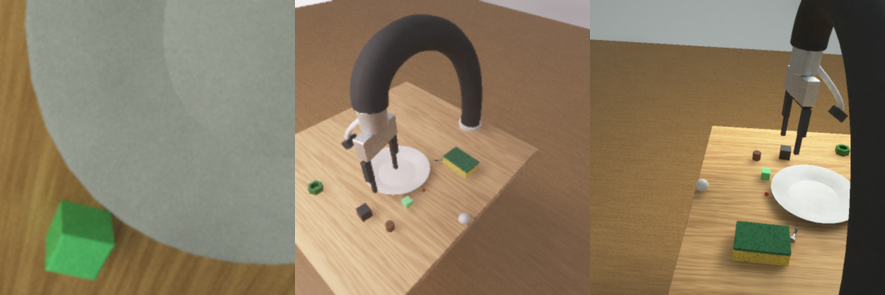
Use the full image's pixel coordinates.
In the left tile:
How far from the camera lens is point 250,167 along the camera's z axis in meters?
0.216

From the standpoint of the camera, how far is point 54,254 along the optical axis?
0.676ft

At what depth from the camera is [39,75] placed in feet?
0.522

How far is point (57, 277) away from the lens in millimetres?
249

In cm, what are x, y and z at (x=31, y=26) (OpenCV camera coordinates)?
(-3.5, -3.7, 14.9)

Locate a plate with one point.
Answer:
(272,82)

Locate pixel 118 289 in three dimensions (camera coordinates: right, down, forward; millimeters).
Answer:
(-16, 75, 260)

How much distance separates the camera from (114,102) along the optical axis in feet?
0.591

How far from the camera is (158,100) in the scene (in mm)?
189

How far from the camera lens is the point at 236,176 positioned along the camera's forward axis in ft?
0.706

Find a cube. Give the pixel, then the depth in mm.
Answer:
(79, 241), 203 mm

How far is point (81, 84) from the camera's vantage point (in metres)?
0.169
